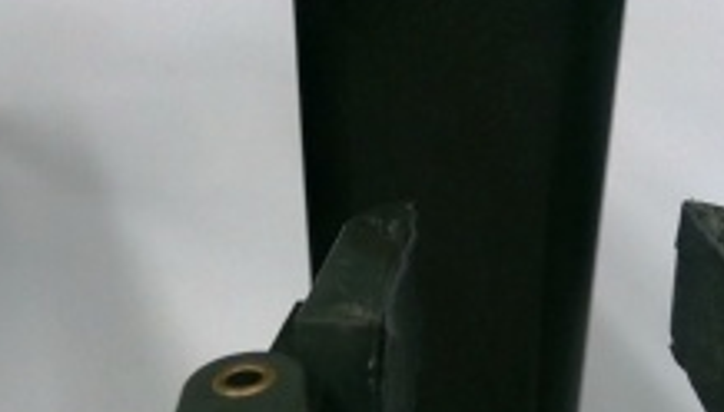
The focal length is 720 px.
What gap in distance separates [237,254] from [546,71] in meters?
0.200

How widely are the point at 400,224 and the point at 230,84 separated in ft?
0.955

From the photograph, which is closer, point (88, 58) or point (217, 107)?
point (217, 107)

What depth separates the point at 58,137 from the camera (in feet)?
1.152

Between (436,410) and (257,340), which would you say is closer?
(436,410)

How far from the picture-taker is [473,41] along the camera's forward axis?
11.2cm

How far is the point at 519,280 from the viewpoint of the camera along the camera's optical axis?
11.4cm

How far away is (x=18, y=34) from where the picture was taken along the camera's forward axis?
1.406 feet

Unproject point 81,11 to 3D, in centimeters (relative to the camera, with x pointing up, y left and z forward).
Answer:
(11.1, 15.6, 44.4)

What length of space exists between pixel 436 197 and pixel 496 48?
0.106ft

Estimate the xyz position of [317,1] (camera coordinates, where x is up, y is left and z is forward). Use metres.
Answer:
(0.039, 0.008, 0.140)

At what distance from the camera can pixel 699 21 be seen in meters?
0.382

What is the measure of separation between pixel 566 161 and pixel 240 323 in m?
0.178

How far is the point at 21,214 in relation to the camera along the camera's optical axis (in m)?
0.313

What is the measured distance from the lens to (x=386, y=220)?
9.5cm

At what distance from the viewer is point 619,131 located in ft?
1.030

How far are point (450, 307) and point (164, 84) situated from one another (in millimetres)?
279

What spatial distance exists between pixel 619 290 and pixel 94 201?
21.1 cm

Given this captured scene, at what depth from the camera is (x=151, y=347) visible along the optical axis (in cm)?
25.3

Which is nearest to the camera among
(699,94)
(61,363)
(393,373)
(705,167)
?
(393,373)

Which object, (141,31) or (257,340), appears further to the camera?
(141,31)

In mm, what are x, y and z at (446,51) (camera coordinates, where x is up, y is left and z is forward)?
(25, -14, 117)

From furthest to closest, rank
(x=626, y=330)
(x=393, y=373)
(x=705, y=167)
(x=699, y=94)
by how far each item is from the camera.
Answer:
(x=699, y=94), (x=705, y=167), (x=626, y=330), (x=393, y=373)
